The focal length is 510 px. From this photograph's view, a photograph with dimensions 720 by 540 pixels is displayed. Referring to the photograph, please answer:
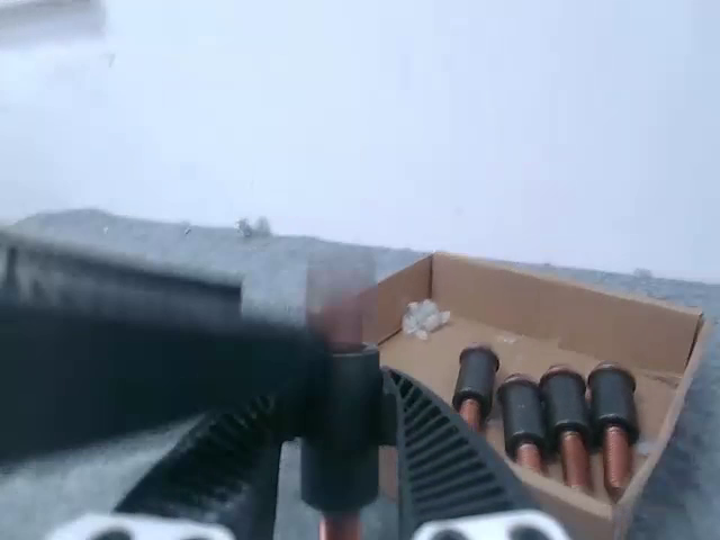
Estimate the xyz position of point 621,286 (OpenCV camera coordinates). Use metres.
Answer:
(0.185, 0.015, 0.352)

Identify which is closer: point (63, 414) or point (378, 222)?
point (63, 414)

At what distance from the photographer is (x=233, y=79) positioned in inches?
17.81

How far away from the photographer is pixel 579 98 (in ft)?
1.136

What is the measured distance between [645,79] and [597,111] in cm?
3.2

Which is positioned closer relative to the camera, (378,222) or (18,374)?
(18,374)

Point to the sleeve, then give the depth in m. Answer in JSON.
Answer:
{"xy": [339, 450], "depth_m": 0.116}

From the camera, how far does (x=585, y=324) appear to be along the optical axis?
10.47 inches

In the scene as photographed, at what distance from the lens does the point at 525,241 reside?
0.399 m

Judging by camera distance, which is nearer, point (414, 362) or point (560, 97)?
point (414, 362)

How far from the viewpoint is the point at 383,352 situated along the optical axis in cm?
28.5

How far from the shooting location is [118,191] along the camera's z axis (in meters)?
0.569

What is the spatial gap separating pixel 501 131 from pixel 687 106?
115 millimetres

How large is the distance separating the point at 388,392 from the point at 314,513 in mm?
101

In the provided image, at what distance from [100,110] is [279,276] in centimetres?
29.6

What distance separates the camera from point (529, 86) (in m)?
0.357

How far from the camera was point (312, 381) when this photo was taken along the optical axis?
116mm

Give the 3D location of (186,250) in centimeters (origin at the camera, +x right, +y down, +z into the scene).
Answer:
(-15.2, -1.3, 46.6)
